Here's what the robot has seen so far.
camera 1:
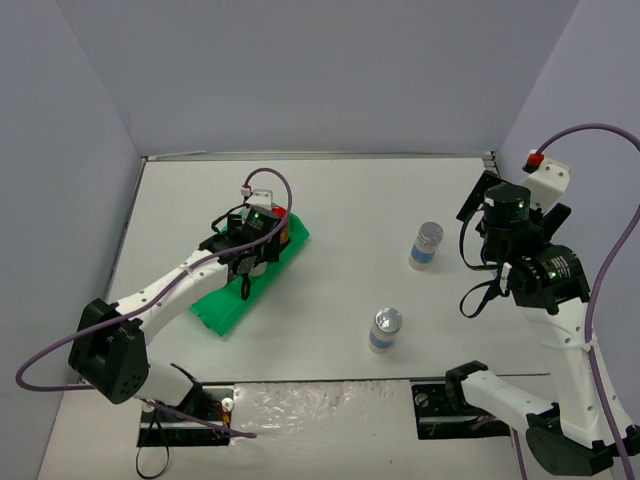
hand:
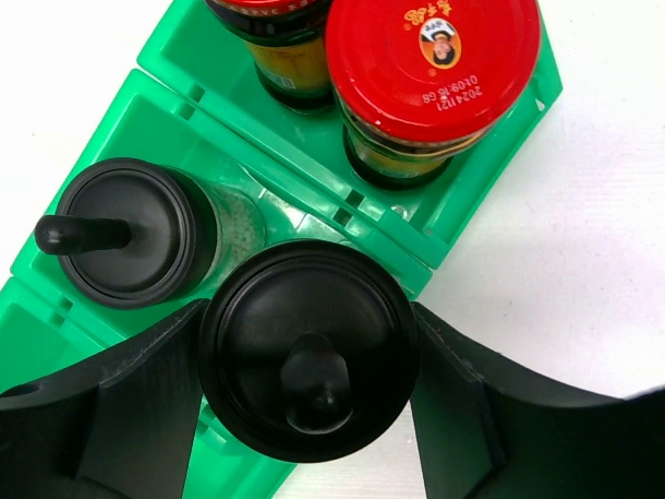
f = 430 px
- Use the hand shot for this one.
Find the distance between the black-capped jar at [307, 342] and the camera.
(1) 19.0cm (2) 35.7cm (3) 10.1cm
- 3
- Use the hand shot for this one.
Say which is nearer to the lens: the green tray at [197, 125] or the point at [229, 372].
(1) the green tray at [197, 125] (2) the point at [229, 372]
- 2
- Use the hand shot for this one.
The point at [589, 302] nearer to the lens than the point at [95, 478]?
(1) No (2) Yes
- 1
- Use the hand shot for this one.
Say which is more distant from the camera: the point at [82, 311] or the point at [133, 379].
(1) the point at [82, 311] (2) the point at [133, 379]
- 1
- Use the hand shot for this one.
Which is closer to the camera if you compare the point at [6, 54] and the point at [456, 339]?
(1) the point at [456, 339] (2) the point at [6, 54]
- 1
